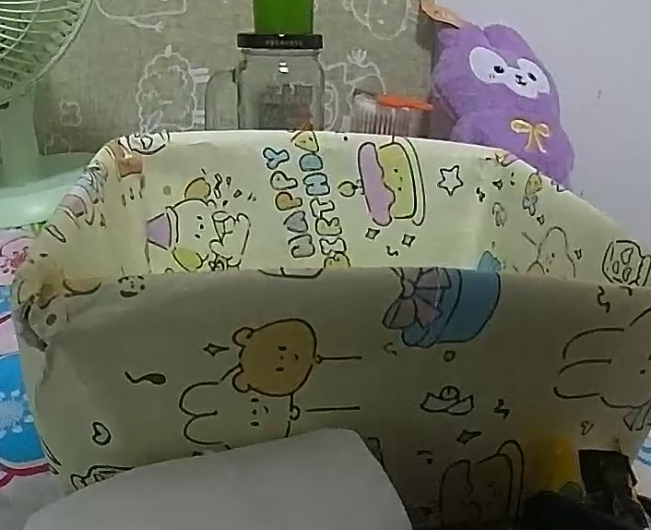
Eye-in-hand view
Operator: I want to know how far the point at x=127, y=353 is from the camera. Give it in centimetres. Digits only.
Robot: 11.9
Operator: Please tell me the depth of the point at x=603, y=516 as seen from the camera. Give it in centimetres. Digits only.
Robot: 11.2
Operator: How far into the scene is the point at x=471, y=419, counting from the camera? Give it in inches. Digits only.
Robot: 5.9
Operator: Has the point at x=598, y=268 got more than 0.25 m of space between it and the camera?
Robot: no
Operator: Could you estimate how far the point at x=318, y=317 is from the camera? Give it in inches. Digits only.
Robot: 4.9
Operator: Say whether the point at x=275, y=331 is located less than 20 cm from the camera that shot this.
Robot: yes
